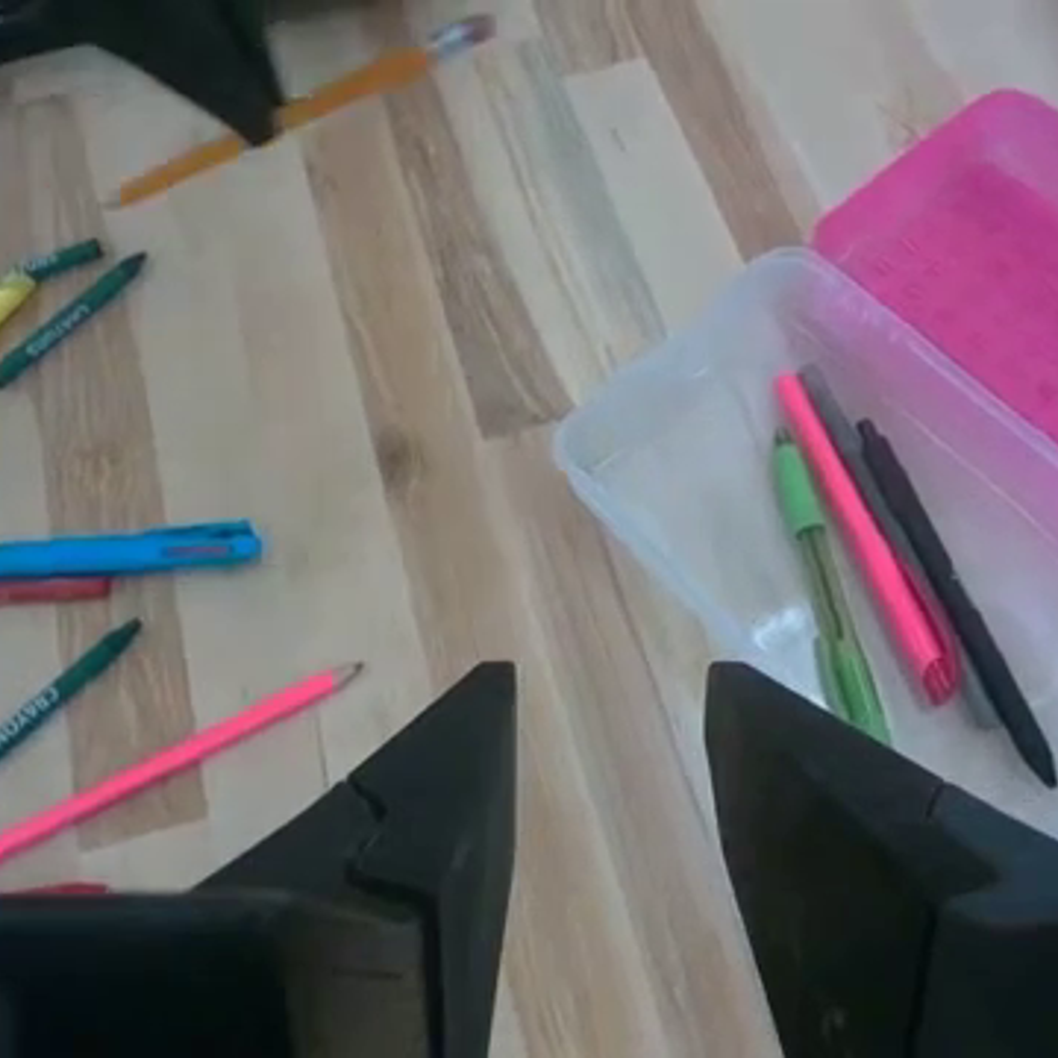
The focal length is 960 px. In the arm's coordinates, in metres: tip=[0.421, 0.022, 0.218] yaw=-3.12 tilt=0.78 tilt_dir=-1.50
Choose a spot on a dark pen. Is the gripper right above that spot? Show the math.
Dark pen: at (894, 486)
Spot straight below the gripper: (585, 871)
Error right in the picture ≈ 0.118 m
Error up in the picture ≈ 0.135 m
Picture right, in the arm's axes = (cos(yaw), sin(yaw)) = (cos(-3.12), sin(-3.12)) = (-1.000, -0.022)
Picture up, in the arm's axes = (-sin(yaw), cos(yaw)) = (0.022, -1.000)
Move = error right × picture right + error up × picture up = 0.118 × (-1.000, -0.022) + 0.135 × (0.022, -1.000) = (-0.115, -0.138) m
New position = tip + move = (0.421, 0.022) + (-0.115, -0.138) = (0.306, -0.116) m
Distance to move = √((-0.115)² + (-0.138)²) = 0.180 m
Lined up (within 0.02 m)? 0.180 ≥ 0.02, so no
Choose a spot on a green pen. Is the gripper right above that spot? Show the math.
Green pen: at (33, 715)
Spot straight below the gripper: (585, 871)
Error right in the picture ≈ -0.200 m
Error up in the picture ≈ 0.052 m
Picture right, in the arm's axes = (cos(yaw), sin(yaw)) = (cos(-3.12), sin(-3.12)) = (-1.000, -0.022)
Picture up, in the arm's axes = (-sin(yaw), cos(yaw)) = (0.022, -1.000)
Move = error right × picture right + error up × picture up = -0.200 × (-1.000, -0.022) + 0.052 × (0.022, -1.000) = (0.201, -0.048) m
New position = tip + move = (0.421, 0.022) + (0.201, -0.048) = (0.622, -0.026) m
Distance to move = √(0.201² + (-0.048)²) = 0.207 m
Lined up (within 0.02 m)? 0.207 ≥ 0.02, so no
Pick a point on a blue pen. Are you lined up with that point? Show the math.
Blue pen: at (221, 542)
Spot straight below the gripper: (585, 871)
Error right in the picture ≈ -0.136 m
Error up in the picture ≈ 0.118 m
Picture right, in the arm's axes = (cos(yaw), sin(yaw)) = (cos(-3.12), sin(-3.12)) = (-1.000, -0.022)
Picture up, in the arm's axes = (-sin(yaw), cos(yaw)) = (0.022, -1.000)
Move = error right × picture right + error up × picture up = -0.136 × (-1.000, -0.022) + 0.118 × (0.022, -1.000) = (0.139, -0.115) m
New position = tip + move = (0.421, 0.022) + (0.139, -0.115) = (0.560, -0.093) m
Distance to move = √(0.139² + (-0.115)²) = 0.180 m
Lined up (within 0.02 m)? 0.180 ≥ 0.02, so no
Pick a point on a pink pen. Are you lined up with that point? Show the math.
Pink pen: at (909, 627)
Spot straight below the gripper: (585, 871)
Error right in the picture ≈ 0.114 m
Error up in the picture ≈ 0.080 m
Picture right, in the arm's axes = (cos(yaw), sin(yaw)) = (cos(-3.12), sin(-3.12)) = (-1.000, -0.022)
Picture up, in the arm's axes = (-sin(yaw), cos(yaw)) = (0.022, -1.000)
Move = error right × picture right + error up × picture up = 0.114 × (-1.000, -0.022) + 0.080 × (0.022, -1.000) = (-0.112, -0.083) m
New position = tip + move = (0.421, 0.022) + (-0.112, -0.083) = (0.309, -0.061) m
Distance to move = √((-0.112)² + (-0.083)²) = 0.139 m
Lined up (within 0.02 m)? 0.139 ≥ 0.02, so no
